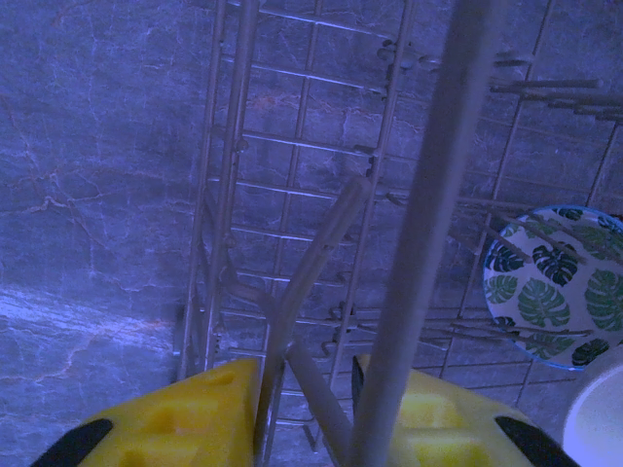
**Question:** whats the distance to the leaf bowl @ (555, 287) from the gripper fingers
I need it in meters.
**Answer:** I'd put it at 0.303 metres.

